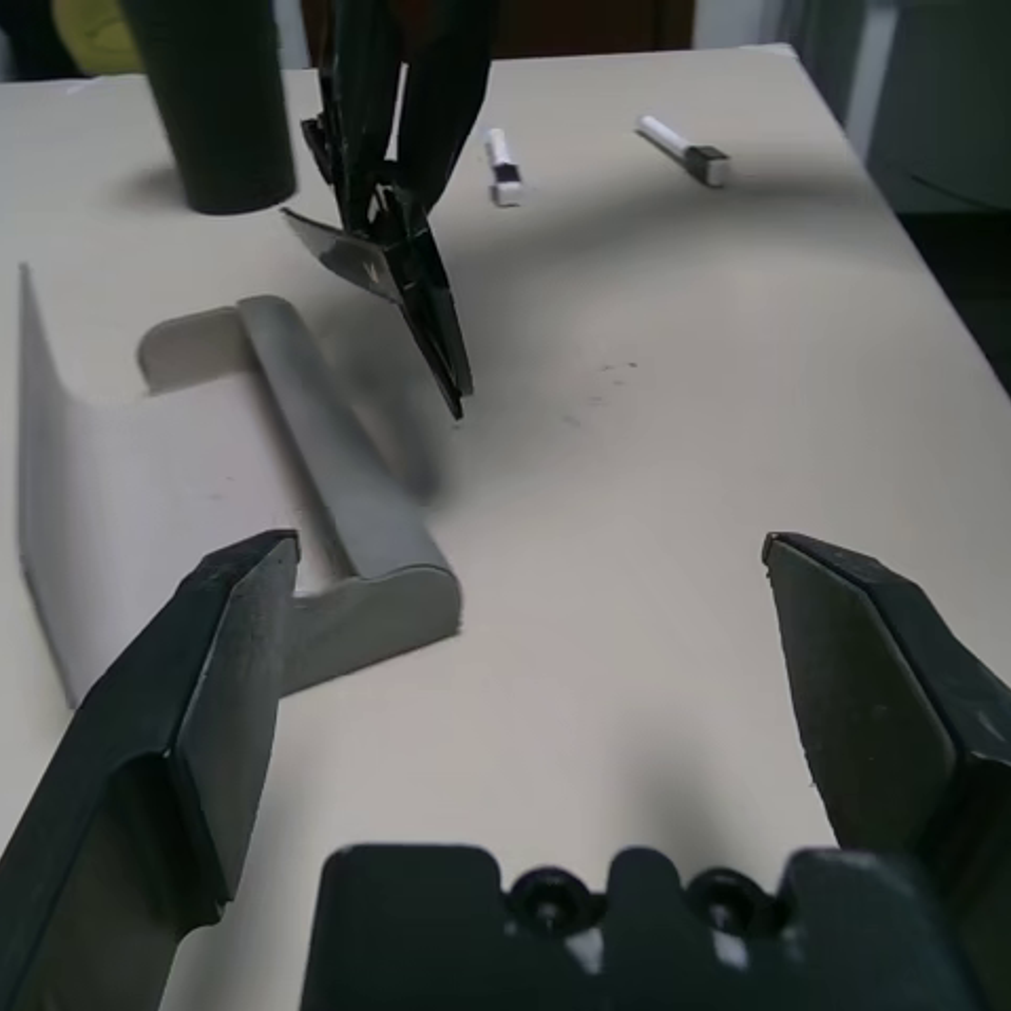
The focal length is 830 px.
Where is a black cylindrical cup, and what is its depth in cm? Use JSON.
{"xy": [220, 108], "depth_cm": 40.8}
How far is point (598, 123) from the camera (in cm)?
52.0
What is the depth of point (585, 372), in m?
0.29
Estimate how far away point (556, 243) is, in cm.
37.6
